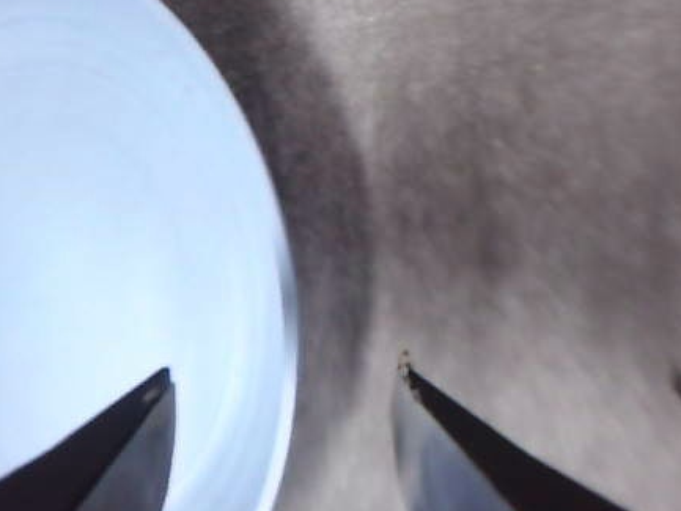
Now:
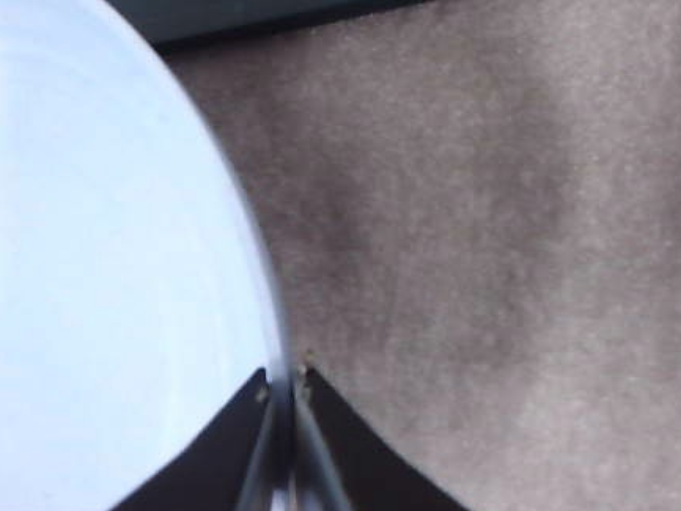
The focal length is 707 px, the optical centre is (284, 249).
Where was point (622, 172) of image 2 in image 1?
[534, 73]
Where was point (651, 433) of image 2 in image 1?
[581, 405]
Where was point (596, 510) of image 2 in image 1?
hidden
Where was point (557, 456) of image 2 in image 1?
hidden
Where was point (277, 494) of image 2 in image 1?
on the gripper
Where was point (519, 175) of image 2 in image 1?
[407, 87]
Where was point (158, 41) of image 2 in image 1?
out of view
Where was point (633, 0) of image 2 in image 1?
out of view
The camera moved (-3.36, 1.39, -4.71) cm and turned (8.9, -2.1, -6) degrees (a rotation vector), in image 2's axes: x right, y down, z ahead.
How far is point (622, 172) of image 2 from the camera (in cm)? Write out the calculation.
Match in image 1: (534, 73)
Lens distortion: small
With the camera's turn undone = (534, 73) rotated by (-8.9, 2.1, 6) degrees = (569, 212)
Parallax in x = 569 - 622 = -53 px
Pixels from centre = 569 - 284 = 285 px
Depth = (focal length * move right - pixels from centre * move ahead) / parallax = (707 * (-3.36) - 285 * (-4.71)) / (-53) = (-2375.52 - (-1342.35)) / (-53) = -1033.17 / (-53) = 19.5 cm
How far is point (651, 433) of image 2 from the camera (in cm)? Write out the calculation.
Match in image 1: (581, 405)
Lens distortion: small
With the camera's turn undone = (581, 405) rotated by (-8.9, 2.1, 6) degrees = (603, 563)
Parallax in y = 563 - 433 = 130 px
Pixels from centre = 563 - 249 = 314 px
Depth = (focal length * move down - pixels from centre * move ahead) / parallax = (707 * 1.39 - 314 * (-4.71)) / 130 = (982.73 - (-1478.94)) / 130 = 2461.67 / 130 = 18.9 cm
